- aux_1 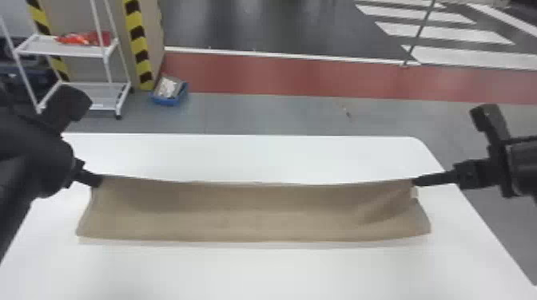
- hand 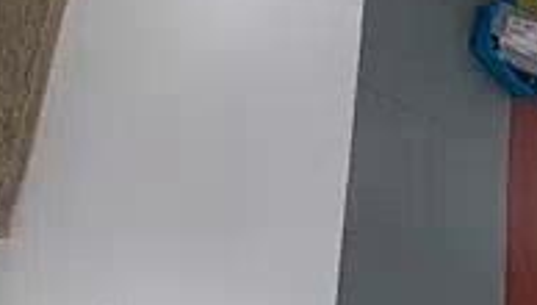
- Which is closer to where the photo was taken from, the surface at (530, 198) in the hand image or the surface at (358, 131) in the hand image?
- The surface at (358, 131) in the hand image.
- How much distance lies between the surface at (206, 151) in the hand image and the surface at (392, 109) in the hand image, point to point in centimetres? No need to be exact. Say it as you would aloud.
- One hundred forty-seven centimetres.
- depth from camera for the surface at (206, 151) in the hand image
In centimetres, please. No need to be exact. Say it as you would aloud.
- Thirty-five centimetres.
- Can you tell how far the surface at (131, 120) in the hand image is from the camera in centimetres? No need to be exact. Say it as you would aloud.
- Thirty-two centimetres.
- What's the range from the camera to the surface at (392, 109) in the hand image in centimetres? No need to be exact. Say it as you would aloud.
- One hundred seventy-seven centimetres.
